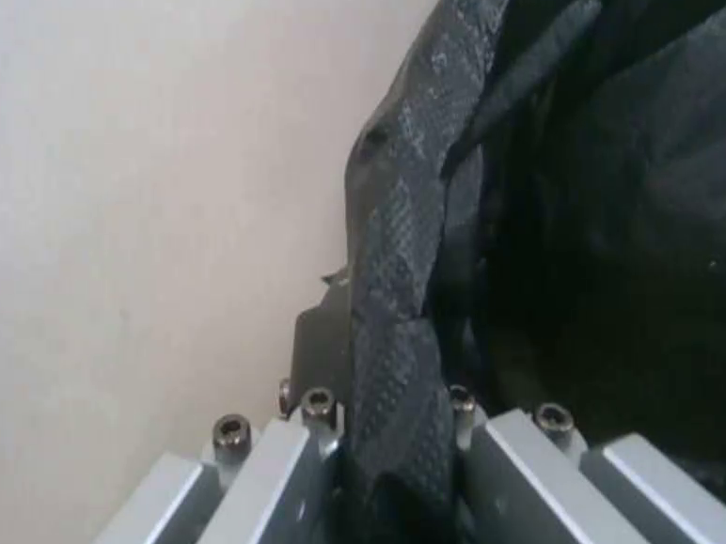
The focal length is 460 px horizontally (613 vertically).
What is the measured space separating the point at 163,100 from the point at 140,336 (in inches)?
5.29

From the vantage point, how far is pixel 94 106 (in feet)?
0.94

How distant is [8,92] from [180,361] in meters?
0.18

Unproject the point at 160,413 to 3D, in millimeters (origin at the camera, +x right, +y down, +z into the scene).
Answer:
(-164, 86, 360)

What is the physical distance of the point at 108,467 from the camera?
1.187 ft

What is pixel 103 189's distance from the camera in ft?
0.99

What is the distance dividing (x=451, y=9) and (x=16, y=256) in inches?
12.29

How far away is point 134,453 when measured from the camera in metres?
0.37

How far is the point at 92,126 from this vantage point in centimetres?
28.8

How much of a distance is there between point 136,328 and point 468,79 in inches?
11.49

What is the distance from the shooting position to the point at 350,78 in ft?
1.01

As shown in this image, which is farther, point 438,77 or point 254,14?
point 254,14

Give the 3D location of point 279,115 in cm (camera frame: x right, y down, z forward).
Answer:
(-5.7, -8.0, 30.5)

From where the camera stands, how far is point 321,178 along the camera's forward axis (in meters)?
0.33

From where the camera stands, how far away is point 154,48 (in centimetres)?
28.1

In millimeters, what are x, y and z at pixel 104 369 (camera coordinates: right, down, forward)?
(-196, 56, 332)

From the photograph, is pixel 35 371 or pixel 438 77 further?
pixel 35 371

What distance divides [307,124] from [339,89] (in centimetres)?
2.8

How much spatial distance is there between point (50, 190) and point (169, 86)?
99 mm

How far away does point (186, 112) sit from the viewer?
29.6 centimetres
